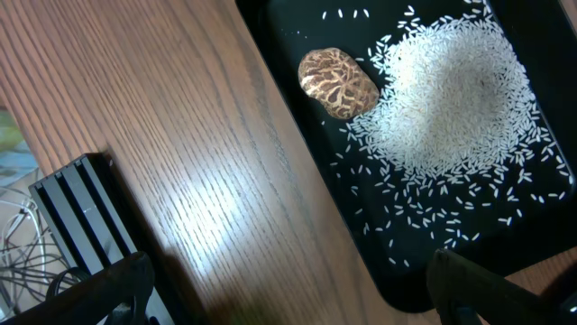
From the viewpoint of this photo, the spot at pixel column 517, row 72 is 22 centimeters away.
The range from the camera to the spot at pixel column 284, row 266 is 25 centimeters.
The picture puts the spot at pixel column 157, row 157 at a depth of 25 centimeters.
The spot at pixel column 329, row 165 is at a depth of 24 centimeters.
